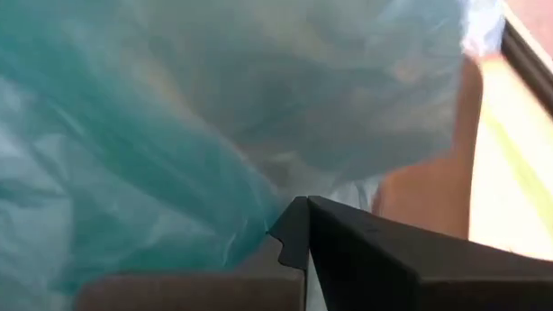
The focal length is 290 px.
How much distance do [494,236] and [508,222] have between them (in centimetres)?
2.4

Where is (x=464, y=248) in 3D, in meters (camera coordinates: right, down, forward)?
(0.031, 0.015, 0.048)

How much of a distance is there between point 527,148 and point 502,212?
0.286 ft

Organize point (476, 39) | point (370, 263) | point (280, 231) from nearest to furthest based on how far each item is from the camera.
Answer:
point (370, 263), point (280, 231), point (476, 39)

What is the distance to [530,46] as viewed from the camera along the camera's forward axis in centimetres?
36.9

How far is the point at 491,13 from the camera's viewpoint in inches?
13.33

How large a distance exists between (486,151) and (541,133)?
67 millimetres

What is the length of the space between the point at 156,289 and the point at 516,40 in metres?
0.50

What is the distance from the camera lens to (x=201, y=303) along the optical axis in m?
0.04

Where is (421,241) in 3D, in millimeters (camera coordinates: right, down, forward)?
(26, 16, 52)

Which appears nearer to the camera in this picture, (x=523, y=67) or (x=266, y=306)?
(x=266, y=306)

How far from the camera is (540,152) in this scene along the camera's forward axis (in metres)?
0.35

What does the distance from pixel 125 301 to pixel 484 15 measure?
437mm

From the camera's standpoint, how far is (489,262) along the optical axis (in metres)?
0.04

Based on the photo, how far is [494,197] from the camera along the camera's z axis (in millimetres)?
346

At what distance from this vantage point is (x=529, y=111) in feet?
1.19

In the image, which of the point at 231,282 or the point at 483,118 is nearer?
the point at 231,282

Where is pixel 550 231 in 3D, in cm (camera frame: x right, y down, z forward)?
(31.2, 8.6, 32.6)

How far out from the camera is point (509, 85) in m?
0.38

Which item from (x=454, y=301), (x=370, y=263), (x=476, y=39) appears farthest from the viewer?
(x=476, y=39)

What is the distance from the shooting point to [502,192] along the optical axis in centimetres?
34.6

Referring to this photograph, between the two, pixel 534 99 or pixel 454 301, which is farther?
pixel 534 99

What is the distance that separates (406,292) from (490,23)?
424 millimetres
